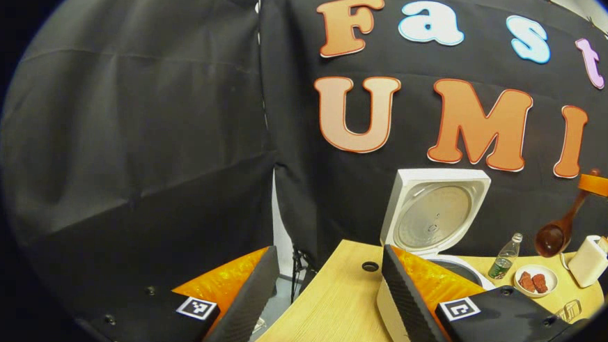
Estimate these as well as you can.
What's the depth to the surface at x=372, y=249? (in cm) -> 78.9 cm.
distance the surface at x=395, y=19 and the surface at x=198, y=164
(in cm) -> 86.1 cm.
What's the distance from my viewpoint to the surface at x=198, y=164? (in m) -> 0.582 m.
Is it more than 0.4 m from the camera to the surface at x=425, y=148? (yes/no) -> Yes.
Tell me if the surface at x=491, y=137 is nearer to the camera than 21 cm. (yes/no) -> No.
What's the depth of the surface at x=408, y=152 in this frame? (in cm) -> 69.7 cm.
